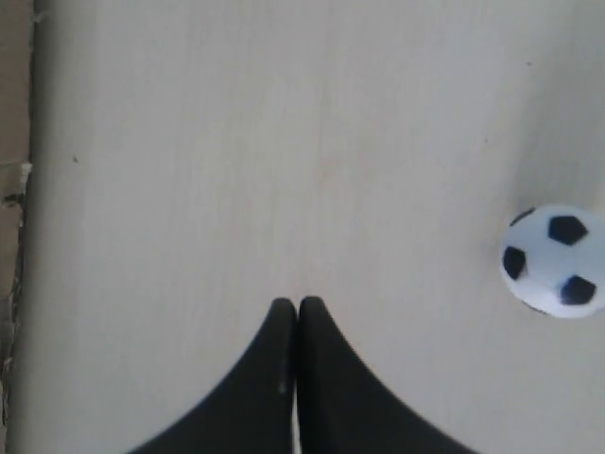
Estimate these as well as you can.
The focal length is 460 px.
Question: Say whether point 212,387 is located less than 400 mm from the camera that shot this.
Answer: yes

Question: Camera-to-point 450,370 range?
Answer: ~185 mm

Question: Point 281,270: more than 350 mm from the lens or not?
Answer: no

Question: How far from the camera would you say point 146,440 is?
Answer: ~212 mm

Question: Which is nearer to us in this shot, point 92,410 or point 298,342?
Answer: point 298,342

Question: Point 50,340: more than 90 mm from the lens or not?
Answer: yes

